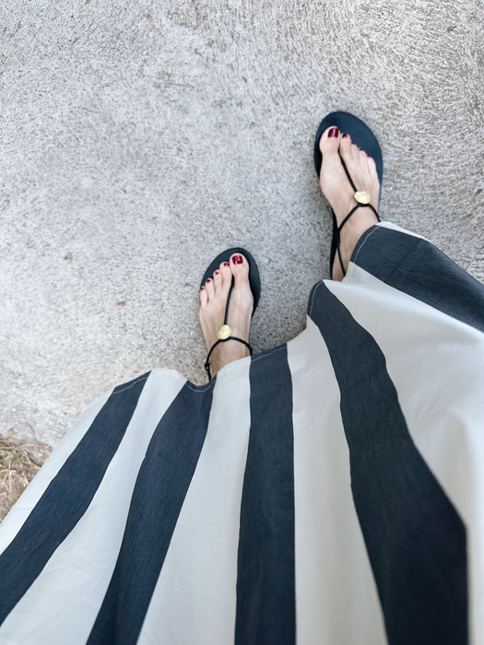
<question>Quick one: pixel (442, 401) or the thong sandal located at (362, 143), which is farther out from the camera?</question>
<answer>thong sandal located at (362, 143)</answer>
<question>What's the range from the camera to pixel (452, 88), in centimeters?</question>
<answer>70.0</answer>
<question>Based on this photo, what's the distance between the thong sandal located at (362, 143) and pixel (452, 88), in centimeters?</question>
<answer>13.0</answer>
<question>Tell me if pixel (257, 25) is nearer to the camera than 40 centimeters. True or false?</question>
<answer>False.</answer>
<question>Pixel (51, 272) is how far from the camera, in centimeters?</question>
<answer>74.4</answer>
